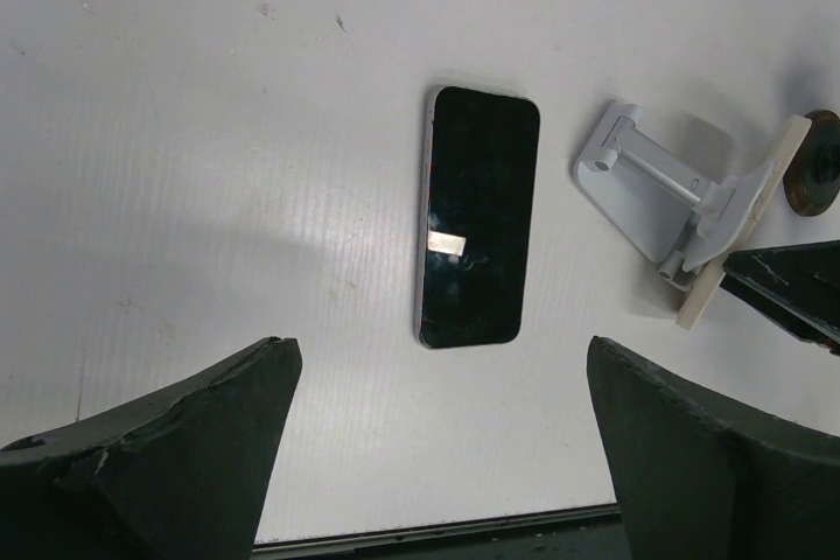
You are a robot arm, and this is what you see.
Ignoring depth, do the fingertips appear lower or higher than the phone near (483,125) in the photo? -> lower
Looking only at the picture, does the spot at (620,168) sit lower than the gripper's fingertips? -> no
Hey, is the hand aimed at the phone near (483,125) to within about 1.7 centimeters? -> no
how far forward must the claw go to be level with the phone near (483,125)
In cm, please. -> 16.6
